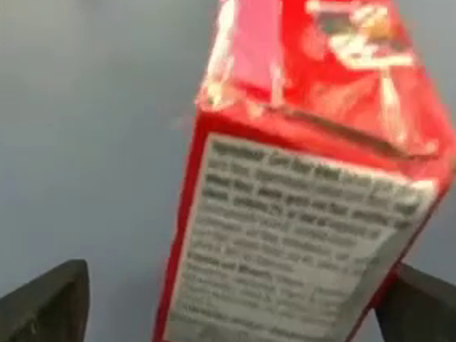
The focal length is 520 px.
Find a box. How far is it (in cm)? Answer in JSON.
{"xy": [327, 152], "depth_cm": 7.7}
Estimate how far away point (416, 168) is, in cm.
7.7
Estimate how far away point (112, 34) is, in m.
0.357
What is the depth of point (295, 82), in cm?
8.2
